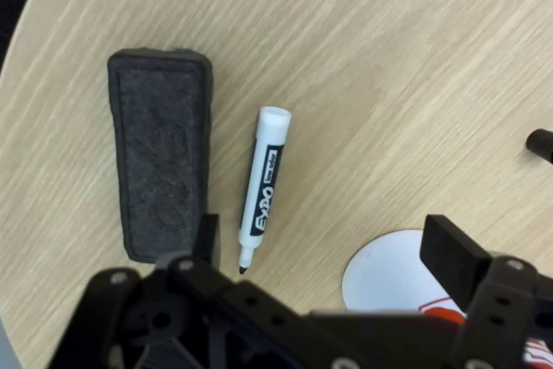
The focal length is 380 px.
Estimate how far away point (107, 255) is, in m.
0.258
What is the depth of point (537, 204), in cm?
26.6
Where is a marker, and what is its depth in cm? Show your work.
Position in the image: (274, 119)
Opposite edges: (248, 188), (273, 193)
Span in pixels = √((273 - 248)² + (193 - 188)²) = 25 px
True span ≈ 1.5 cm
Depth = focal length · true span / span in pixels = 380 · 1.5 / 25 = 22.8 cm
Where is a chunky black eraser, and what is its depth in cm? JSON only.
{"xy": [158, 80], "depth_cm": 18.3}
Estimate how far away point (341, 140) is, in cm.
23.4
